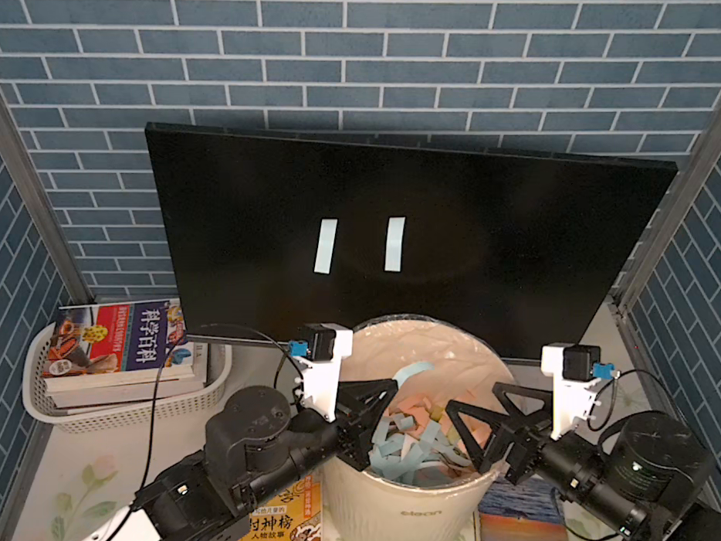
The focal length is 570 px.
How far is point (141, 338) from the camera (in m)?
1.01
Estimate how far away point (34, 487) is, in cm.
95.3
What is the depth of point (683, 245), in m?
1.08
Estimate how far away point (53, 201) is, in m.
1.08
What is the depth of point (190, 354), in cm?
98.0
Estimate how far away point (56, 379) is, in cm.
95.0
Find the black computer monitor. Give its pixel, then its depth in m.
(334, 231), 0.734 m
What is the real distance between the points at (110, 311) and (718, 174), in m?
1.11
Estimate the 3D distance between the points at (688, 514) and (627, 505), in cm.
6.8
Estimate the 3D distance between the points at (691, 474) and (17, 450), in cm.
102.6
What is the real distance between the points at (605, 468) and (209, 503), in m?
0.36
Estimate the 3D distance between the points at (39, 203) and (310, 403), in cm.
76.2
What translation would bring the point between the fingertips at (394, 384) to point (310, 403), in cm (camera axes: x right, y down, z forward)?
-9.2, 1.7, -4.4
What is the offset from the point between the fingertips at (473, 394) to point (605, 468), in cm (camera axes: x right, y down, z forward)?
9.0, 5.7, -12.1
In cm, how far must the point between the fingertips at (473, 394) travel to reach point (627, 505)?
18.8
